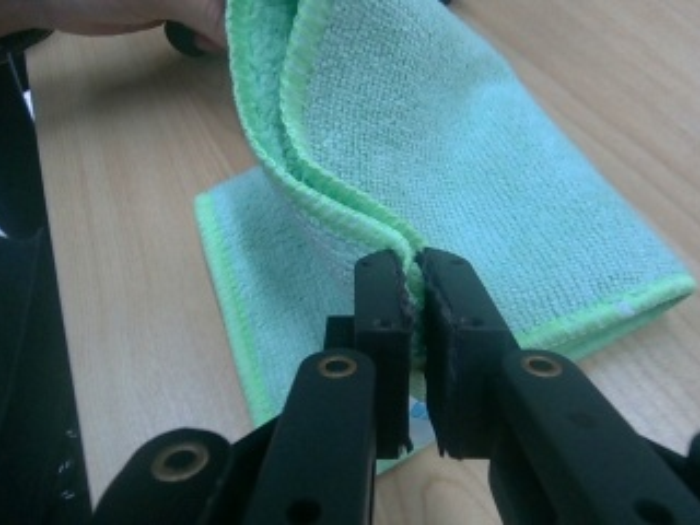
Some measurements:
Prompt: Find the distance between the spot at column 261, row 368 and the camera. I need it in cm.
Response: The spot at column 261, row 368 sits about 15.9 cm away.

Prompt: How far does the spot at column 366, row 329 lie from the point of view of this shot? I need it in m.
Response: Around 0.077 m.

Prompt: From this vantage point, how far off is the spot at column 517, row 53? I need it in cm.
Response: Its depth is about 21.8 cm.

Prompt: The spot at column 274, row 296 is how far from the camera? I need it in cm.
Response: The camera is 17.0 cm from the spot at column 274, row 296.

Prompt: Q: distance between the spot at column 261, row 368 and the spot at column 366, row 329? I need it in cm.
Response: I'd say 9.1 cm.

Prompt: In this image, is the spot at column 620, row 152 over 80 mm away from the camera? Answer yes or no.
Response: yes

